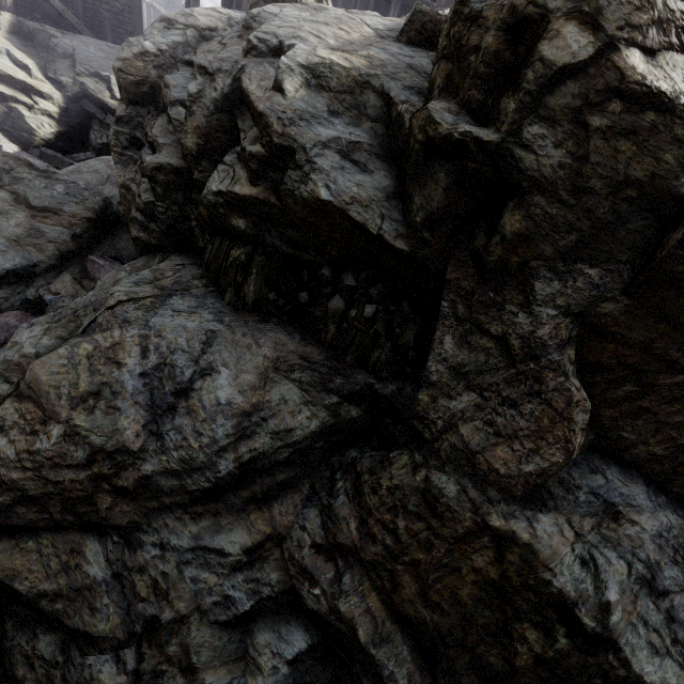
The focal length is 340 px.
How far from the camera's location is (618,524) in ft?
7.73

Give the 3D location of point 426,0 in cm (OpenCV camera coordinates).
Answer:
(378, -1518, 1520)

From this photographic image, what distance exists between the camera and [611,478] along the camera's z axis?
269 cm

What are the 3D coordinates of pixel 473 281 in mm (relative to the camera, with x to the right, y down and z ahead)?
(1035, -473, 2682)

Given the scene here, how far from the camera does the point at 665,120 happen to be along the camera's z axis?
6.57ft

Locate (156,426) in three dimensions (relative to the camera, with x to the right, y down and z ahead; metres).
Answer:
(-1.50, 0.69, 2.78)

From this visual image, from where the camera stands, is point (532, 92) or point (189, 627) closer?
point (532, 92)

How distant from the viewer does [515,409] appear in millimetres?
2484

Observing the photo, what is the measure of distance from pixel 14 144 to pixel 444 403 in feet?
57.5

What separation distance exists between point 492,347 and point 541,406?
20.8 inches

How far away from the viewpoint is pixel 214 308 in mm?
3713

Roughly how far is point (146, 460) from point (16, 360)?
164 cm

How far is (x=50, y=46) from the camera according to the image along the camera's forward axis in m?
13.5

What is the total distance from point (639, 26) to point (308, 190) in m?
2.34

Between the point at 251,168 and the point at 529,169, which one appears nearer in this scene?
the point at 529,169

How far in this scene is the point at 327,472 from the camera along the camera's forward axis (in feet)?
10.1

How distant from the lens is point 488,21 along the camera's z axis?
2268mm

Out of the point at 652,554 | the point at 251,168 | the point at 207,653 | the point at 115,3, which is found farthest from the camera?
the point at 115,3

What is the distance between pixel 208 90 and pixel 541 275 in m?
4.34

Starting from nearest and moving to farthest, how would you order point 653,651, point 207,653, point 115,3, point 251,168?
point 653,651 < point 207,653 < point 251,168 < point 115,3

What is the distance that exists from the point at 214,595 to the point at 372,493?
1425 millimetres

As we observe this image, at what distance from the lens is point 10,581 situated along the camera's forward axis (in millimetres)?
2553

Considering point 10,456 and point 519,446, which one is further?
point 10,456
